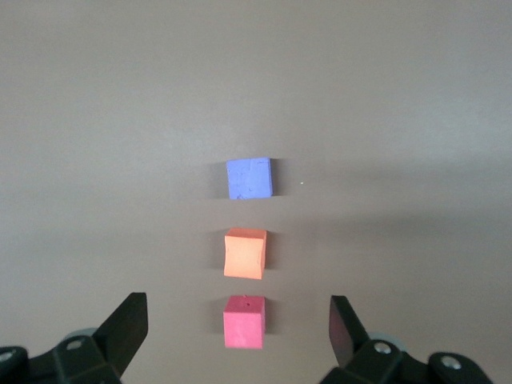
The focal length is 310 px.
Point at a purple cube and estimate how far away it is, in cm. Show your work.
Location: (248, 178)
Edge pixels: (227, 180), (273, 176)
Size in pixels = √((273 − 227)² + (180 − 176)²) = 46 px
Actual size ≈ 6.7 cm
Depth = focal length × actual size ÷ size in pixels = 310 × 6.7 ÷ 46 = 45.2 cm
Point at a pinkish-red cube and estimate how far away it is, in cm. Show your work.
Location: (244, 322)
Edge pixels: (244, 296), (244, 348)
Size in pixels = 348 − 296 = 52 px
Actual size ≈ 8.0 cm
Depth = focal length × actual size ÷ size in pixels = 310 × 8.0 ÷ 52 = 47.7 cm
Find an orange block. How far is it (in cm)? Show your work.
Location: (245, 254)
Edge pixels: (224, 251), (264, 254)
Size in pixels = √((264 − 224)² + (254 − 251)²) = 40 px
Actual size ≈ 6.1 cm
Depth = focal length × actual size ÷ size in pixels = 310 × 6.1 ÷ 40 = 47.3 cm
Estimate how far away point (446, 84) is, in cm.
46.8
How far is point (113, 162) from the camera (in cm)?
53.3
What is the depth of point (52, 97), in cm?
52.9
